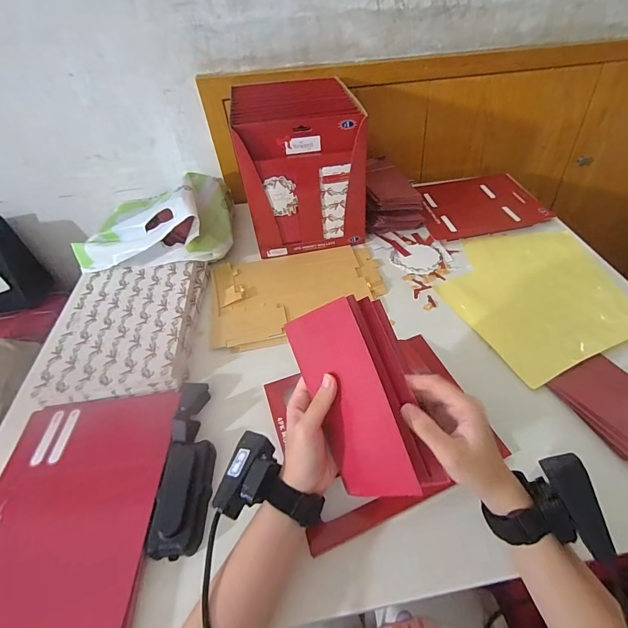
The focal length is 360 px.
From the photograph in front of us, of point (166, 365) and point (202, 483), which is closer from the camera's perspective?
point (202, 483)

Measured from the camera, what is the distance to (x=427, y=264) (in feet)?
2.06

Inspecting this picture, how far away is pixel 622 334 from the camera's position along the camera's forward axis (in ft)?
1.60

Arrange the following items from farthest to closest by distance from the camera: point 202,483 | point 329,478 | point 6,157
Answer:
point 6,157
point 202,483
point 329,478

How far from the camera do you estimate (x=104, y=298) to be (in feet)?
2.01

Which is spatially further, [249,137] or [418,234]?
[418,234]

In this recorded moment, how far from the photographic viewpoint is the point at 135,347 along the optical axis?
53.6cm

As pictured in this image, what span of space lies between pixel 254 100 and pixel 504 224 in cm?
52.7

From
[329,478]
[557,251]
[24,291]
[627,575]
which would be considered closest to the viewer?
[329,478]

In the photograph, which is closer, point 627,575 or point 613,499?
point 613,499

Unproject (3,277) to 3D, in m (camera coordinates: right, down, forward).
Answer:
(-0.655, -0.087, 0.829)

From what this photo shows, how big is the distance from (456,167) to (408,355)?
59.0 cm

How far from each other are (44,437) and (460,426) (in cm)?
48.0

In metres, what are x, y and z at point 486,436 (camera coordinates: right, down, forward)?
(0.150, 0.103, 0.309)

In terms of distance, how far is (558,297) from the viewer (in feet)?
1.76

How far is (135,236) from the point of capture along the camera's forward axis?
64.2 cm

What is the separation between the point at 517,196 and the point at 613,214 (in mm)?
615

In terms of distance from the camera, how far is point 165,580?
381 mm

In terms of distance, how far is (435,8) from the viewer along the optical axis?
0.62 m

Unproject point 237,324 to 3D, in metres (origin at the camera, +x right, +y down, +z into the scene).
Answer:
(-0.115, 0.011, 0.575)

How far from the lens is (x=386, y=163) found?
784mm

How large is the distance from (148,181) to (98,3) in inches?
12.20

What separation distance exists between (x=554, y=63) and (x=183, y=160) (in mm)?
821
